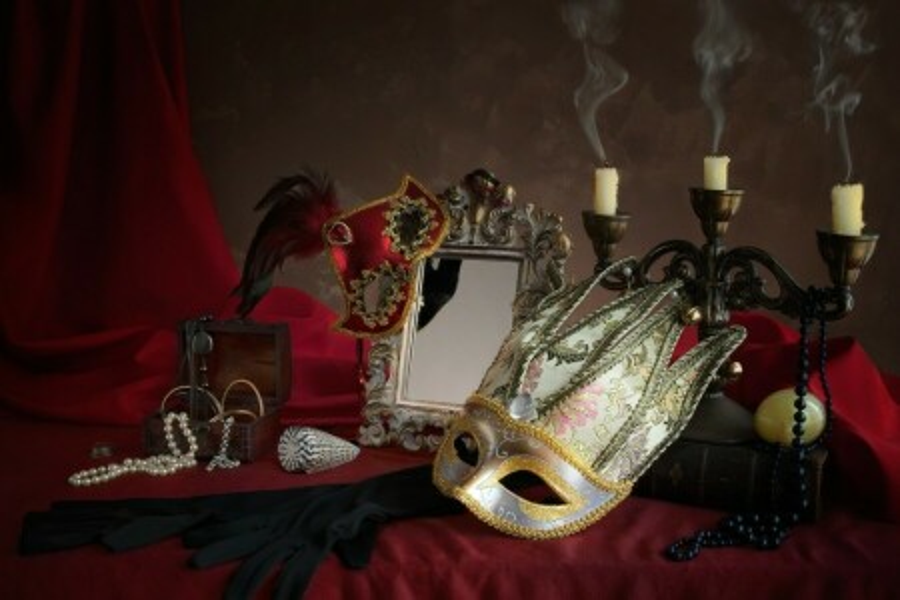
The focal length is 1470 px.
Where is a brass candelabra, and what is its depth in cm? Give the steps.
Position in the image: (729, 289)
Opposite edges: (585, 229), (839, 319)
Span in pixels = √((839 − 585)² + (319 − 229)²) = 269 px
Actual span ≈ 27.1 cm
Depth = focal length × actual span ÷ span in pixels = 1470 × 27.1 ÷ 269 = 148.1 cm
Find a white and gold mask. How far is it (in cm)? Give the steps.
Position in the image: (579, 407)
Opposite edges: (463, 503), (687, 315)
Span in pixels = √((687 − 463)² + (503 − 315)²) = 292 px
Actual span ≈ 27.5 cm
Depth = focal length × actual span ÷ span in pixels = 1470 × 27.5 ÷ 292 = 138.4 cm
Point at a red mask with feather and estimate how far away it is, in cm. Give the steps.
Position in the image: (351, 247)
Opposite edges: (253, 241), (433, 253)
Span in pixels = √((433 − 253)² + (253 − 241)²) = 180 px
Actual span ≈ 19.7 cm
Depth = focal length × actual span ÷ span in pixels = 1470 × 19.7 ÷ 180 = 160.9 cm
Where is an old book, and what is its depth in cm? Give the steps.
Position in the image: (729, 477)
Opposite edges: (645, 475), (821, 481)
Span in pixels = √((821 − 645)² + (481 − 475)²) = 176 px
Actual span ≈ 17.2 cm
Depth = focal length × actual span ÷ span in pixels = 1470 × 17.2 ÷ 176 = 143.7 cm
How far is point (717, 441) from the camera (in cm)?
144.4
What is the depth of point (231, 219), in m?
2.023
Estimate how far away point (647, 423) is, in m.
1.394
